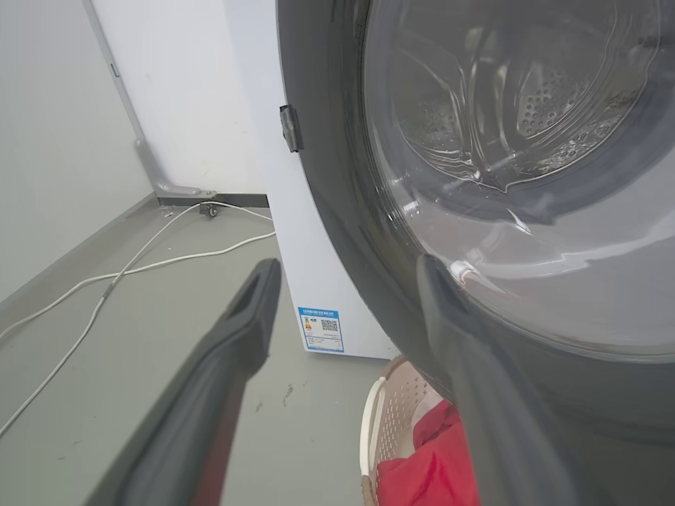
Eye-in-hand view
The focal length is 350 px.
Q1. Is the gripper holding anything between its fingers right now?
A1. No, its fingers are open with nothing held between them.

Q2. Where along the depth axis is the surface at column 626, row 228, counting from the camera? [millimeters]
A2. approximately 377 mm

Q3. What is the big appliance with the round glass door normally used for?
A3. It is normally used for washing clothes.

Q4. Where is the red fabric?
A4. In the basket on the floor

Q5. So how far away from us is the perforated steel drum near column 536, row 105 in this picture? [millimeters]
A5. approximately 362 mm

